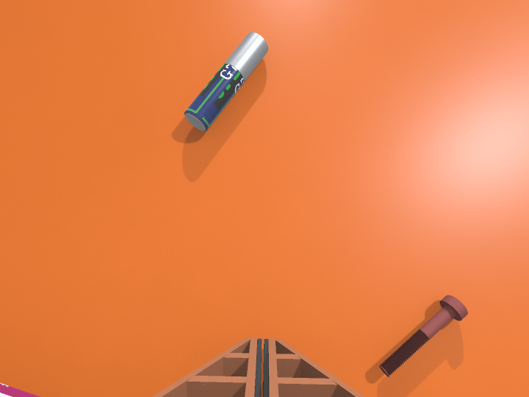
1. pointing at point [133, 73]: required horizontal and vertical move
left by 2.2 inches; up by 3.7 inches
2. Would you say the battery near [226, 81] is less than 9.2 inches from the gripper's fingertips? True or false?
true
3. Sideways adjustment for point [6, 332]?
left by 3.3 inches
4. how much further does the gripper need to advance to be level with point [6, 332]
~0.3 inches
